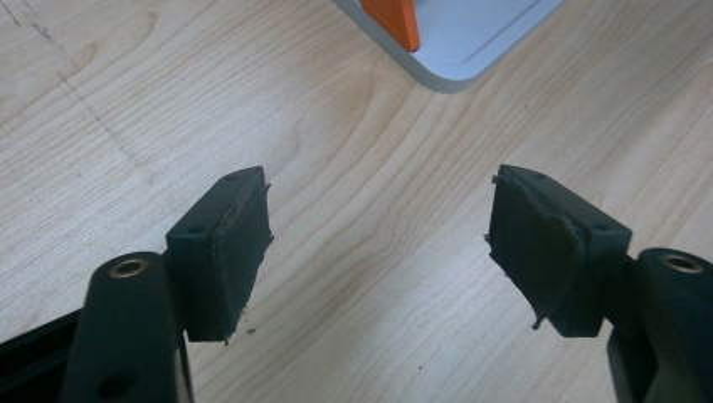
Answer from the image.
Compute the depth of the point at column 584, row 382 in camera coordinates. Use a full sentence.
The range from the camera to the point at column 584, row 382 is 6.5 in.

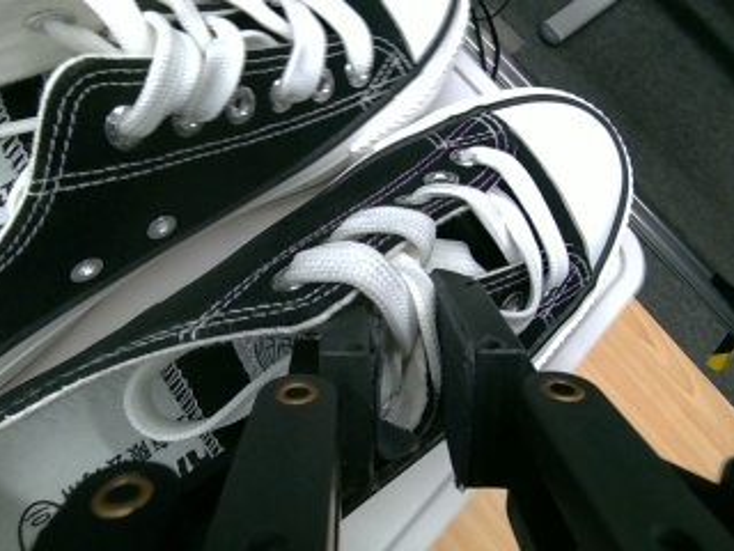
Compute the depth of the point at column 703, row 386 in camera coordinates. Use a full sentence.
The range from the camera to the point at column 703, row 386 is 16.3 in.

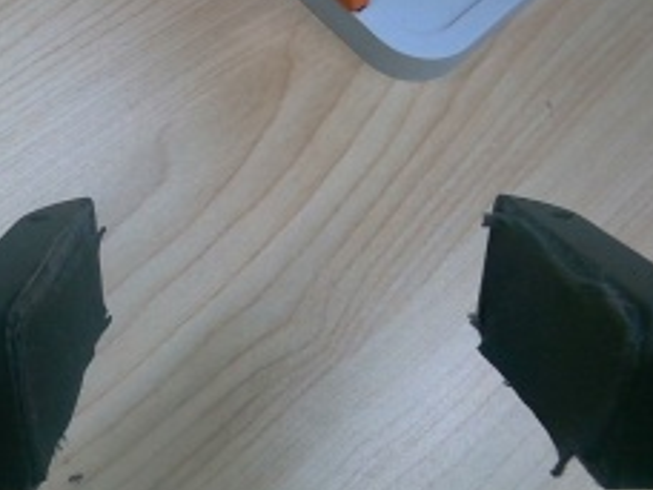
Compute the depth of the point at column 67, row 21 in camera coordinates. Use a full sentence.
The range from the camera to the point at column 67, row 21 is 7.3 in.

